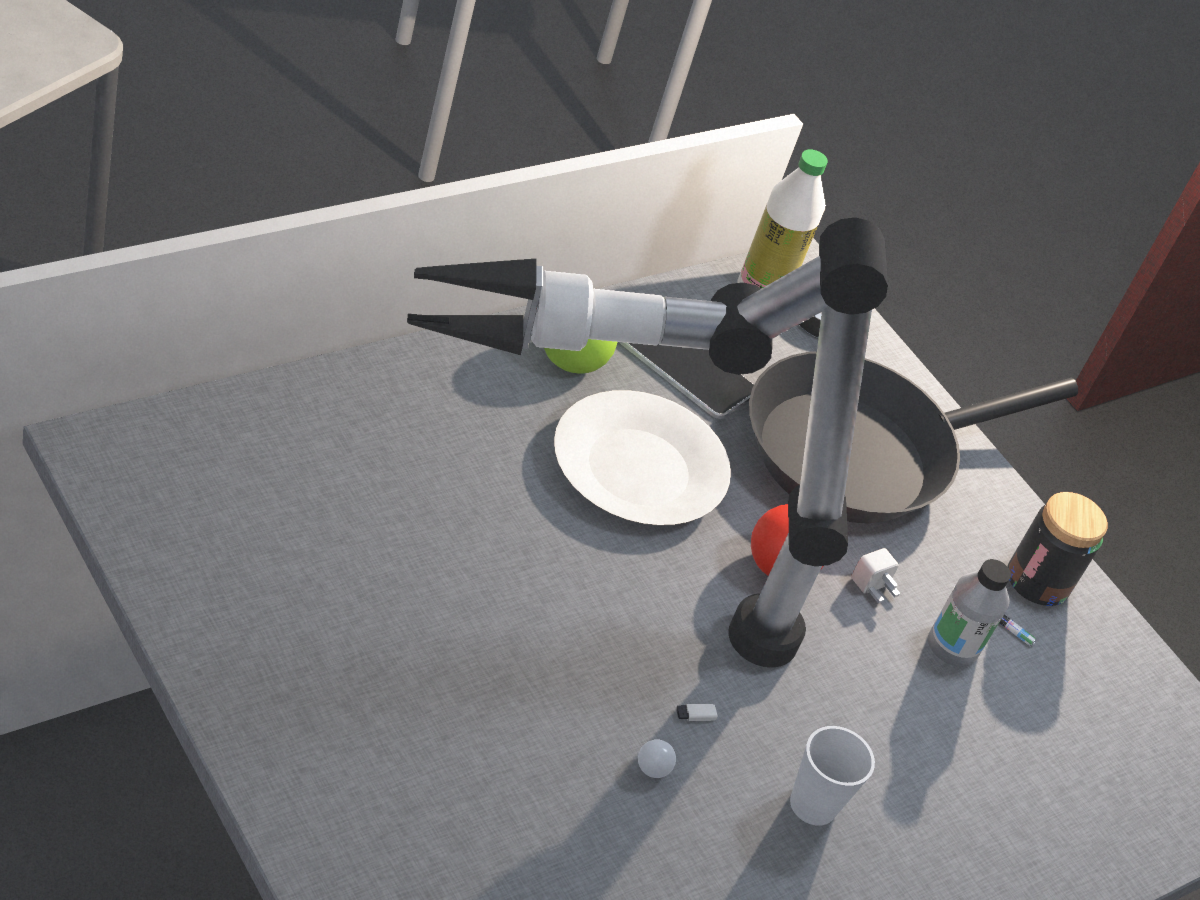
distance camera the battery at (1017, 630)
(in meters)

2.13

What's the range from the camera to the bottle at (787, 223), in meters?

2.32

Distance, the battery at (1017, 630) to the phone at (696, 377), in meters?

0.45

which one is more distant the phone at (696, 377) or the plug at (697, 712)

phone

